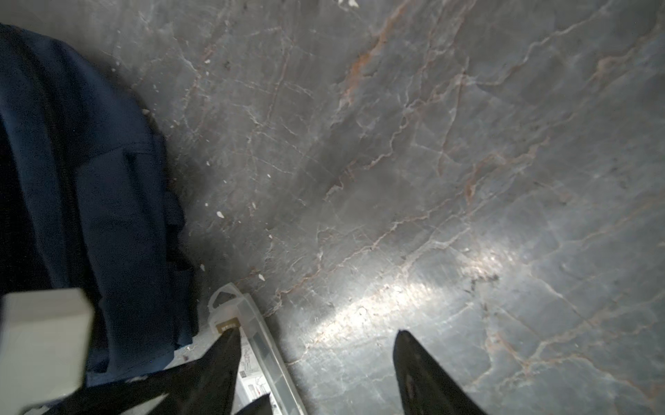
Question: closer to camera: the spot at pixel x=301, y=135 or the spot at pixel x=161, y=180?
Answer: the spot at pixel x=301, y=135

Question: closer to camera: the spot at pixel x=143, y=243 or the spot at pixel x=442, y=118?
Answer: the spot at pixel x=442, y=118

Question: closer to camera: the spot at pixel x=105, y=127 or the spot at pixel x=577, y=102?
Answer: the spot at pixel x=577, y=102

Question: Check whether the distance from the camera to the spot at pixel x=251, y=321 exceeds 13 centimetres. True or false?
Answer: true

Question: Let me check the distance from the spot at pixel x=105, y=127 to the spot at pixel x=301, y=135. I need it in cm. A rough figure will do. Say it as you would aloud.
Answer: fifteen centimetres

Question: Could you tell me how far apart the spot at pixel x=251, y=321 and the spot at pixel x=442, y=118 really are? I need it in cm. A rough figure will do. Say it as you would aloud.
Answer: eighteen centimetres

